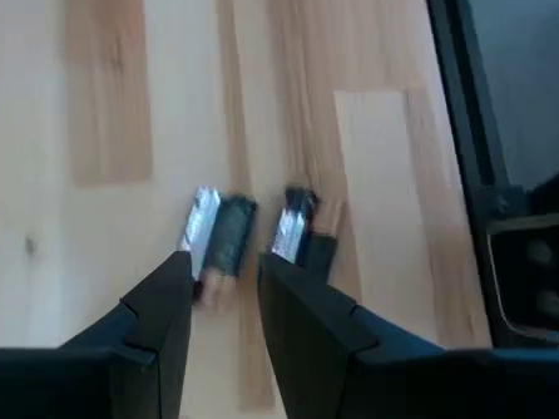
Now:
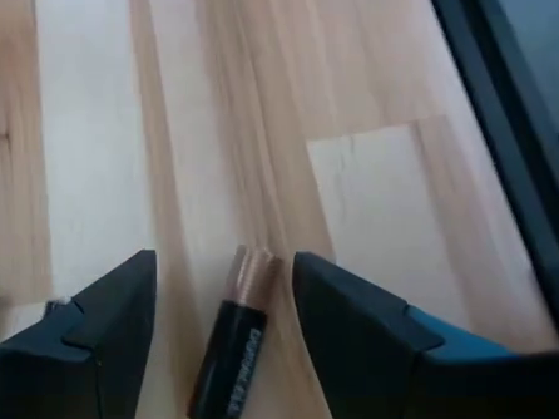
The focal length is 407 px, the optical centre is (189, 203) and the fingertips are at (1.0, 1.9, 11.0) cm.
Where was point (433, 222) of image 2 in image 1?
[408, 157]
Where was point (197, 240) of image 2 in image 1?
[257, 157]
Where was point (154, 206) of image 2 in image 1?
[228, 133]
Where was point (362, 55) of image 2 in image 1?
[377, 36]
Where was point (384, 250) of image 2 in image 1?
[376, 171]
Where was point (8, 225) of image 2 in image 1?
[120, 130]
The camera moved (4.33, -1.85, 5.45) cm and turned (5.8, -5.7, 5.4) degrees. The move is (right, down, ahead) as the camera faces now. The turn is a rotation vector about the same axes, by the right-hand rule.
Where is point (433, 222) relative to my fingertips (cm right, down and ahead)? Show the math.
In image 1: (408, 157)
Lens distortion: small
Without the rotation = (408, 157) rotated by (-5.8, 5.7, -5.4) degrees = (457, 173)
Parallax in y = 173 − 222 = -49 px
Pixels from centre = 173 − 203 = -30 px
Depth = (focal length × move down − pixels from centre × move ahead) / parallax = (407 × (-1.85) − (-30) × 5.45) / (-49) = (-752.95 − (-163.5)) / (-49) = -589.45 / (-49) = 12.0 cm
Right of the camera = (x − centre x) × depth / focal length = (433 − 189) × 12.0 / 407 = 7.2 cm
Down from the camera = (y − centre y) × depth / focal length = (222 − 203) × 12.0 / 407 = 0.6 cm
Offset = (right, down, depth) − fingertips = (7.2, 0.6, 12.0) − (1.0, 1.9, 11.0) = (6.2, -1.3, 1.0) cm
Between the fingers? no
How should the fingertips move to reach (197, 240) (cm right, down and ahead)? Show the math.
In image 1: (257, 157)
Lens distortion: small
Without the rotation = (257, 157) rotated by (-5.8, 5.7, -5.4) degrees = (296, 190)
Parallax in x = 296 − 197 = 99 px
Pixels from centre = 296 − 189 = 107 px
Depth = (focal length × move right − pixels from centre × move ahead) / parallax = (407 × 4.33 − 107 × 5.45) / 99 = (1762.31 − 583.15) / 99 = 1179.16 / 99 = 11.9 cm
Right of the camera = (x − centre x) × depth / focal length = (197 − 189) × 11.9 / 407 = 0.2 cm
Down from the camera = (y − centre y) × depth / focal length = (240 − 203) × 11.9 / 407 = 1.1 cm
Offset = (right, down, depth) − fingertips = (0.2, 1.1, 11.9) − (1.0, 1.9, 11.0) = (-0.8, -0.8, 0.9) cm
Between the fingers? maybe
